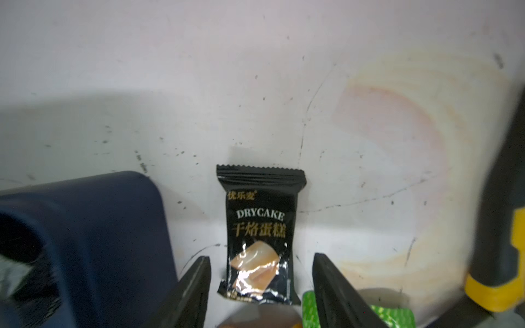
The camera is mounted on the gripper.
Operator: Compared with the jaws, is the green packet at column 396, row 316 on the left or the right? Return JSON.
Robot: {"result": "right"}
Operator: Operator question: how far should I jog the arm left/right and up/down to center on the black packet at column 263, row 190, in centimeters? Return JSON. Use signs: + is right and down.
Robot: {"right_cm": 0.1, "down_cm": -2.6}
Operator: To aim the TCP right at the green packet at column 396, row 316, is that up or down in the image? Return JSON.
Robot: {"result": "down"}
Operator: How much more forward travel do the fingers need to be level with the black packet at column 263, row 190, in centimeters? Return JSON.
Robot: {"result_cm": 2.6}
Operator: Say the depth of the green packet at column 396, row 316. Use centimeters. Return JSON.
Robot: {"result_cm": 11.4}
